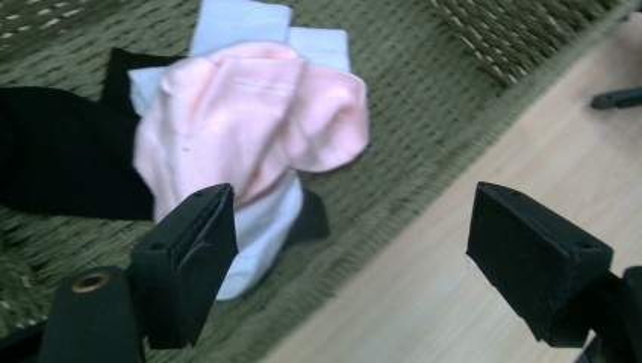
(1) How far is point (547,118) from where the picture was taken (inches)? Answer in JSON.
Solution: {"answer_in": 12}
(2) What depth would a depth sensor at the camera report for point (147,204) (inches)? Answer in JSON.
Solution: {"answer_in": 9}
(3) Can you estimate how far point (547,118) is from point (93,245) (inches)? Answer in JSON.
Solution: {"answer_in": 15}
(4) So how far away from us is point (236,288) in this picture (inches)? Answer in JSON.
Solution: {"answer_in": 8}
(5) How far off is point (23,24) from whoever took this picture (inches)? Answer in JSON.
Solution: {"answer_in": 9}
